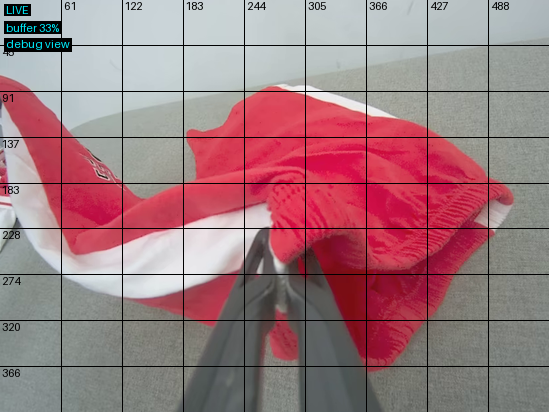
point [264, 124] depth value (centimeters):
32.4
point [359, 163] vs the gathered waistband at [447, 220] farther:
point [359, 163]
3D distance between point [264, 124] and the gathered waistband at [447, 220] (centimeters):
20.4
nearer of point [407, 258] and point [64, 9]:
point [407, 258]
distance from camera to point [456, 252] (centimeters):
18.1
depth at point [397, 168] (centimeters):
21.7
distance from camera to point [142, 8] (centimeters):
55.8
